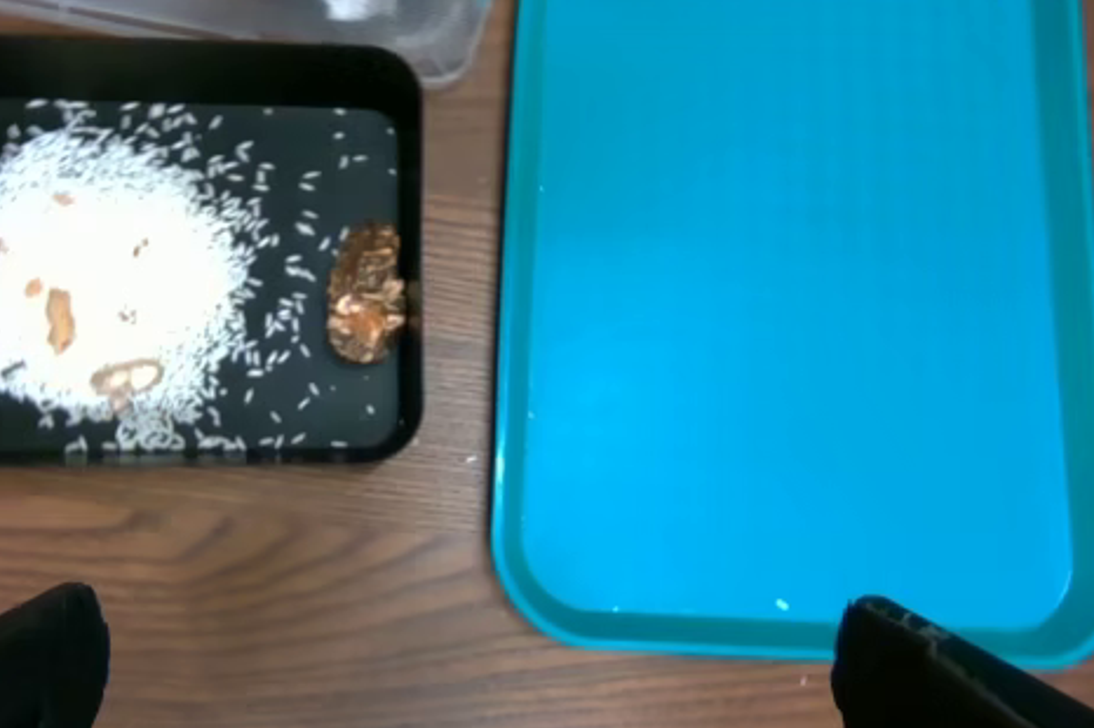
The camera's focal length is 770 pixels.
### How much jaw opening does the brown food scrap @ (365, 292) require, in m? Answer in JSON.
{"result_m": 0.033}

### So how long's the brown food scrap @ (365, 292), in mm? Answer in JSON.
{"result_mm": 60}

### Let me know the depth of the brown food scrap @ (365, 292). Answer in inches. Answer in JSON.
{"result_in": 13.2}

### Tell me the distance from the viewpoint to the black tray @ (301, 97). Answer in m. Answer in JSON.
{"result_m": 0.363}

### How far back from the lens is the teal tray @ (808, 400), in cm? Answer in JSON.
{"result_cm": 37.0}

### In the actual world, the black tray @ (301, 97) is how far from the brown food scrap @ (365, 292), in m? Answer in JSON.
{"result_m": 0.105}

